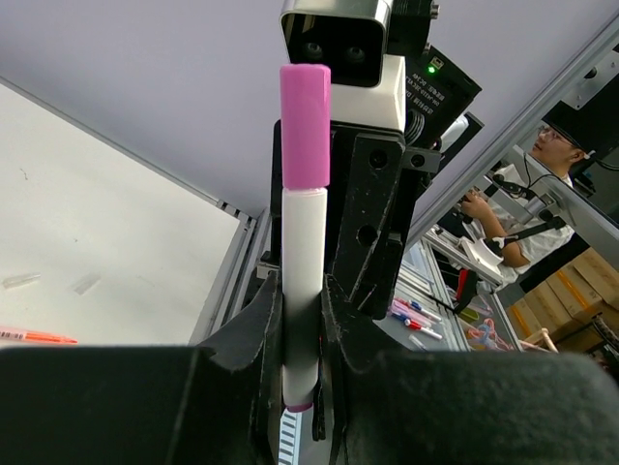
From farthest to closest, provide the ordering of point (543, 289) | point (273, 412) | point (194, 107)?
point (543, 289) → point (194, 107) → point (273, 412)

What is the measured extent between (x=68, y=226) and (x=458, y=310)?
934mm

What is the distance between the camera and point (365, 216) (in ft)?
0.525

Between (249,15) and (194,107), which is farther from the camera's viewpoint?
(194,107)

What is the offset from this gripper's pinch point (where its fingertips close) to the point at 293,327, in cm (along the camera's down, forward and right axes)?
(1.1, -2.4, -0.4)

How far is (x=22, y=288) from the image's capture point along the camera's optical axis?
0.405m

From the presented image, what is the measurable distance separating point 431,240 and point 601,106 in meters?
0.643

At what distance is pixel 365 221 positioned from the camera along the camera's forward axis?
6.29 inches

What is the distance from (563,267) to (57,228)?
4.196 m

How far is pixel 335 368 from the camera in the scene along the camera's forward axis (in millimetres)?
80

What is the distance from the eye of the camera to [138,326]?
1.486 ft

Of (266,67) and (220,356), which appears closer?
(220,356)

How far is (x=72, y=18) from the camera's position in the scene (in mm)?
655

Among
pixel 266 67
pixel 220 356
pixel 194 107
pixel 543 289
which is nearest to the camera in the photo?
pixel 220 356

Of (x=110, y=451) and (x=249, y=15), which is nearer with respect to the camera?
(x=110, y=451)

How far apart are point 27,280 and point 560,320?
3.886 m

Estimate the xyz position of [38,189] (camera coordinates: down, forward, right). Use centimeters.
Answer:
(-6.4, 51.2, -37.4)

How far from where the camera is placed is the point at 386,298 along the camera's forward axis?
19.2cm

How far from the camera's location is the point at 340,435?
7.3 centimetres

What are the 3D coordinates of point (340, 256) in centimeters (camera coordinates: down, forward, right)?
(0.9, 16.1, 1.3)

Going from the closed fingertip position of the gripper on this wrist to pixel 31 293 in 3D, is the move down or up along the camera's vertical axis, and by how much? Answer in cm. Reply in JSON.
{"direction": "down", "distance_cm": 4.3}

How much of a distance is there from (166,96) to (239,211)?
263mm

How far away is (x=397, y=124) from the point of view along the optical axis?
17.1 cm

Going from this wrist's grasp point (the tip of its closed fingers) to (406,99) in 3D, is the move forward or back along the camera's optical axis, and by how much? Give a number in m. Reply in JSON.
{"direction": "forward", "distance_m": 0.071}

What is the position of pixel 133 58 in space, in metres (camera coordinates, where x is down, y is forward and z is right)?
(-0.325, 0.683, -0.324)

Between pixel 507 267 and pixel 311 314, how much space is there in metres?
1.557

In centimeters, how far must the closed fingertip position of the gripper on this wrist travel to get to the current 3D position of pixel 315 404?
4.5
